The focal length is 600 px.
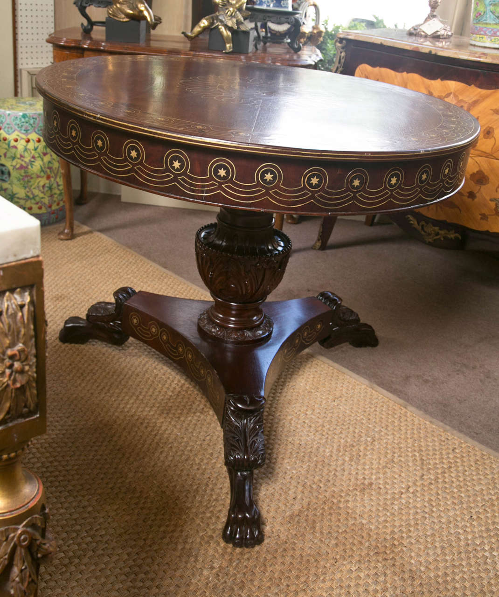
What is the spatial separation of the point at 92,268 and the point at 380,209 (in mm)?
1422

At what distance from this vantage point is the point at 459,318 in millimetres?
2170

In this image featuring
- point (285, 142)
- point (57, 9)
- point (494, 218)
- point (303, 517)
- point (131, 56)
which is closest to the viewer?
point (285, 142)

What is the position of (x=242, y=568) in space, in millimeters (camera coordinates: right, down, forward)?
(-13, 502, 1114)

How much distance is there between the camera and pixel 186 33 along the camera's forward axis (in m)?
2.37

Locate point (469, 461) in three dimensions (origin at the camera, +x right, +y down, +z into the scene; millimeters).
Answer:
(534, 396, 1456)

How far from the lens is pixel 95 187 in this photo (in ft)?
9.84

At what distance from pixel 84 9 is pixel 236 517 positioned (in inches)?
79.8

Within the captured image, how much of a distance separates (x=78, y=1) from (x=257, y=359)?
1667 millimetres

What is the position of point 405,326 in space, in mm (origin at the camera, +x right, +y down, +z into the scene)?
(535, 97, 2062)

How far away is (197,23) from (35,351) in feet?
8.47

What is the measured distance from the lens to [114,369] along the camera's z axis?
65.5 inches

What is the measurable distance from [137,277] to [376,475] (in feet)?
3.79

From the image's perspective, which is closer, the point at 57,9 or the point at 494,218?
the point at 494,218

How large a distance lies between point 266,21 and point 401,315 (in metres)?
1.32

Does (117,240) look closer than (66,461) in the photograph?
No

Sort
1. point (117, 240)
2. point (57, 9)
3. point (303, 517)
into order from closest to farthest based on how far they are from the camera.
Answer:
point (303, 517) → point (117, 240) → point (57, 9)

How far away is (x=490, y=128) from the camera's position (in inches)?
77.5

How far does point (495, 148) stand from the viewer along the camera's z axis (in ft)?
6.49

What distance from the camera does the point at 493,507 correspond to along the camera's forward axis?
132 cm

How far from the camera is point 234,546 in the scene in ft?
3.79

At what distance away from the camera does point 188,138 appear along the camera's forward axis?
952 mm

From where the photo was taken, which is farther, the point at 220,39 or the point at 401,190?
the point at 220,39
